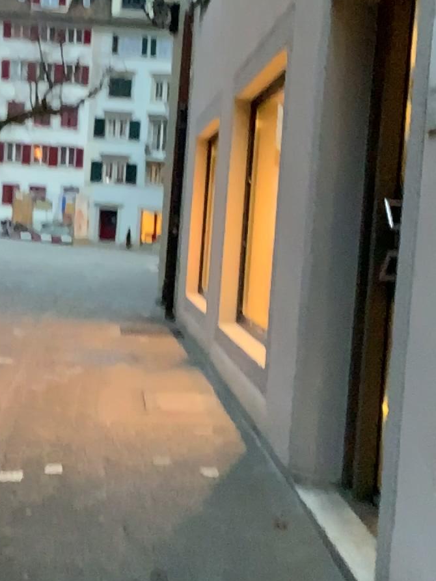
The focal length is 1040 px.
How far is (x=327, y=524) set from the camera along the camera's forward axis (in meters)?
3.77

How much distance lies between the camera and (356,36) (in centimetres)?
437

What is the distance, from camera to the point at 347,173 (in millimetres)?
4332

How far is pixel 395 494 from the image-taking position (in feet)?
9.53

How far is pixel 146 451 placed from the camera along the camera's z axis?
480 centimetres

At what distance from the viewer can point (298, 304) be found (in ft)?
14.7
